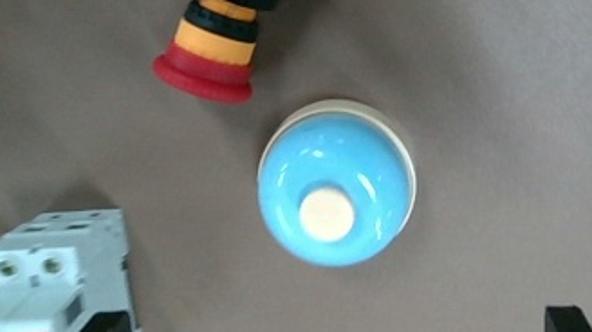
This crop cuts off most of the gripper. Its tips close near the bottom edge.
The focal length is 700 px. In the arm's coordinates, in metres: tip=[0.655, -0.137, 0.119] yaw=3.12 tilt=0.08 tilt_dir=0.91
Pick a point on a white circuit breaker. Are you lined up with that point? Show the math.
White circuit breaker: pixel (58, 269)
Going straight down, the gripper lands at: (364, 187)
Gap right in the image ~ -0.116 m
Gap up in the image ~ -0.033 m
Image right, in the arm's axes = (cos(yaw), sin(yaw)) = (cos(3.12), sin(3.12)) = (-1.000, 0.022)
Image up, in the arm's axes = (-sin(yaw), cos(yaw)) = (-0.022, -1.000)
Move = gap right * image right + gap up * image up = -0.116 * (-1.000, 0.022) + (-0.033) * (-0.022, -1.000) = (0.117, 0.030) m
Target = tip + move = (0.655, -0.137) + (0.117, 0.030) = (0.772, -0.107) m
Length of the move = sqrt(0.117**2 + 0.030**2) = 0.121 m
Lined up (within 0.02 m)? 0.121 >= 0.02, so no
